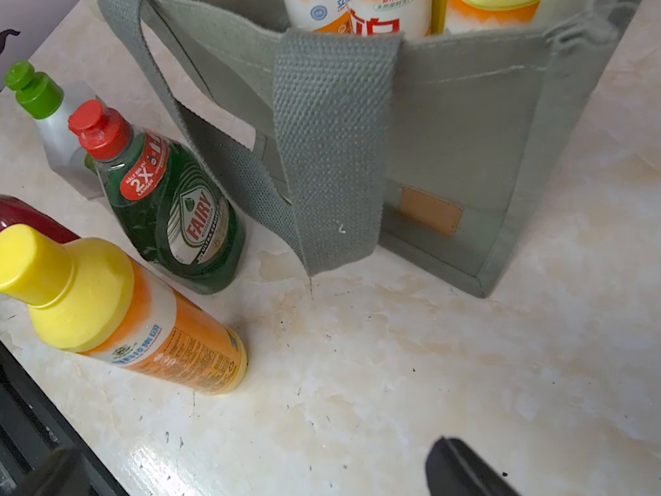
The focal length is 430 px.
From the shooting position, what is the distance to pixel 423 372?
0.351 metres

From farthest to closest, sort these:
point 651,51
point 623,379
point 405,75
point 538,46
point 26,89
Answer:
point 651,51, point 623,379, point 26,89, point 405,75, point 538,46

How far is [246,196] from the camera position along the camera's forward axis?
27.4 centimetres

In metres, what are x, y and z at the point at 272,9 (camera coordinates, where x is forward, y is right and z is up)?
(0.314, -0.045, 0.170)

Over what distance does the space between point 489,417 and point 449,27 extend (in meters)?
0.248

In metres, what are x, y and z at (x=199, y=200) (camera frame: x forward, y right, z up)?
(0.334, -0.108, 0.037)

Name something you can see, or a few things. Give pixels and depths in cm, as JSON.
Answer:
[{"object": "small orange yellow-capped bottle", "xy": [125, 315], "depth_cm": 19.8}, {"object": "grey-green shopping bag", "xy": [475, 124], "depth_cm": 18.1}]

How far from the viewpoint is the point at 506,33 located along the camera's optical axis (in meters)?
0.126

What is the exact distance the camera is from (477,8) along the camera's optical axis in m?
0.234

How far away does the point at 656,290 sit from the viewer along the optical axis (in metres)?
0.352

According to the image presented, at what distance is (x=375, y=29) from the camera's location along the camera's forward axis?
277 mm

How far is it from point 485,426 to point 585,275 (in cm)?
13.2

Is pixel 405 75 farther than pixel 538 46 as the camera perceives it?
Yes

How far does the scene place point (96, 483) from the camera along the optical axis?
0.352 m

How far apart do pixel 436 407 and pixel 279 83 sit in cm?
27.3

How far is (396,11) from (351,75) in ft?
0.531

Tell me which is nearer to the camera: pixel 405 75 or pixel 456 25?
pixel 405 75

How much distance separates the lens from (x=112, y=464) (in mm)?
354
